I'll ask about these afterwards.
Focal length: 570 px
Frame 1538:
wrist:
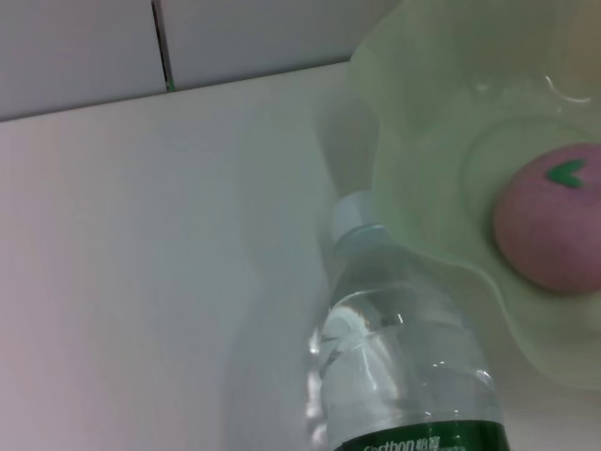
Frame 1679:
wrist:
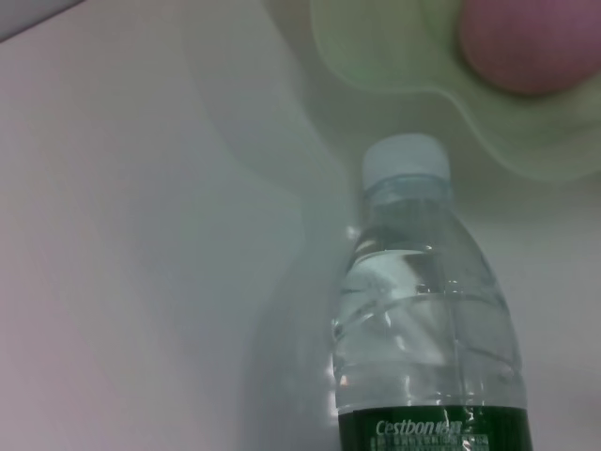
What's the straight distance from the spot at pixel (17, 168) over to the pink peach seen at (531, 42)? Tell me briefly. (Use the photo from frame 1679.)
Best guess: 22.1 centimeters.

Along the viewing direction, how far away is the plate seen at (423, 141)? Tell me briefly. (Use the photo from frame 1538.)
Roughly 28.9 centimeters.

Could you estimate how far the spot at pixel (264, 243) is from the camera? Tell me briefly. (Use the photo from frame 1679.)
Somewhere near 23.9 centimeters.

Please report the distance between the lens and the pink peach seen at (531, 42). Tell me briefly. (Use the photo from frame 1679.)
Roughly 22.2 centimeters.

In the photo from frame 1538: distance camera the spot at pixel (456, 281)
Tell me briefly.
I'd say 25.6 centimeters.

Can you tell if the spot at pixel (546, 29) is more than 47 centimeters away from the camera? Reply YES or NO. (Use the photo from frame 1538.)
NO.

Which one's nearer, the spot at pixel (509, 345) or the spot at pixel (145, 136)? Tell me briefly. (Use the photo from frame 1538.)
That would be the spot at pixel (509, 345).

